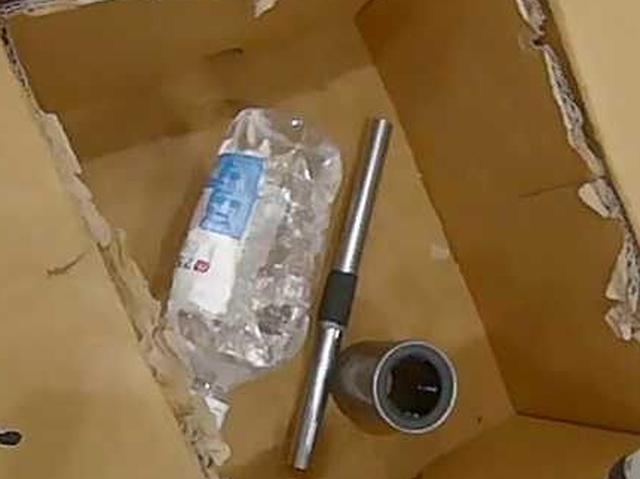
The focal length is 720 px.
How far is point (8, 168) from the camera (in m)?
0.246
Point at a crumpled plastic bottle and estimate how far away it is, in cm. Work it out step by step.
Position in the image: (251, 240)
Edge pixels: (180, 251), (314, 285)
Apparent size = sqrt((314 - 180)^2 + (285 - 251)^2) = 138 px
Physical size ≈ 8.0 cm
Depth = focal length * physical size / apparent size = 720 * 8.0 / 138 = 41.7 cm
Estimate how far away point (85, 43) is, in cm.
30.5
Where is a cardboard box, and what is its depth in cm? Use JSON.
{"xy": [459, 21], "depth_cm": 37.9}
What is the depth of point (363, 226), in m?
0.451
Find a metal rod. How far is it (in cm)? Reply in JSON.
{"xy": [343, 258], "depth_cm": 44.6}
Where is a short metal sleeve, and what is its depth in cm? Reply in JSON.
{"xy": [395, 386], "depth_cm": 43.4}
